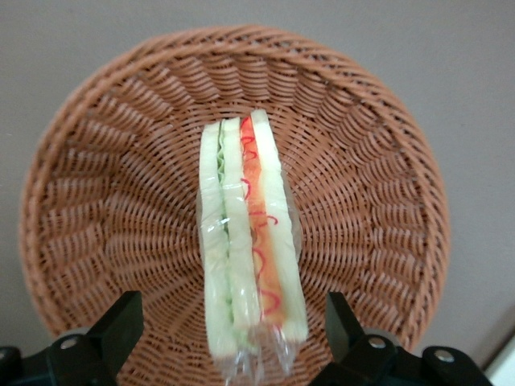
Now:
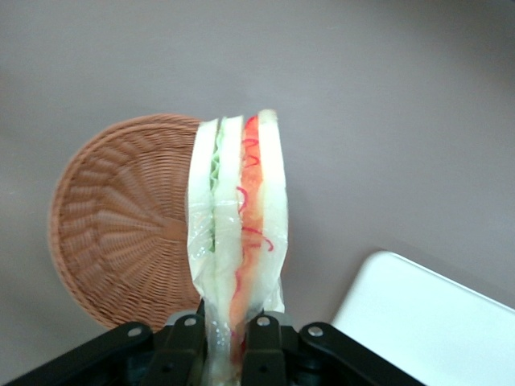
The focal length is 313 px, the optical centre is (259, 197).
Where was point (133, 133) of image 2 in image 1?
[189, 61]
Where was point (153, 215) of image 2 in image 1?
hidden
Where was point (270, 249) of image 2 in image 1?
moved
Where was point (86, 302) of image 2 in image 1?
hidden
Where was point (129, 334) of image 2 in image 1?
on the gripper
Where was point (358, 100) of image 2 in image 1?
out of view
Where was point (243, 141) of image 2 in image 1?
moved
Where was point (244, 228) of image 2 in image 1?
moved
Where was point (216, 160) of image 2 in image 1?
moved
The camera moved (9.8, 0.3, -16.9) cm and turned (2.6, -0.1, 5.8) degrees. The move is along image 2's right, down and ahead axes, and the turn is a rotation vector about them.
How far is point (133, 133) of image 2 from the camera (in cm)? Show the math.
In image 1: (189, 61)
Lens distortion: small
With the camera's turn undone = (189, 61) rotated by (-2.6, 0.1, -5.8) degrees = (178, 85)
Parallax in y = 85 - 133 = -48 px
Pixels from centre = 85 - 197 = -112 px
Depth = (focal length * move down - pixels from centre * move ahead) / parallax = (313 * 0.3 - (-112) * (-16.9)) / (-48) = (93.9 - 1892.8) / (-48) = -1798.9 / (-48) = 37.5 cm
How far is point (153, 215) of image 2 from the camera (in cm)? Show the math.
In image 1: hidden, so can't triangulate
Depth ~ 41.8 cm
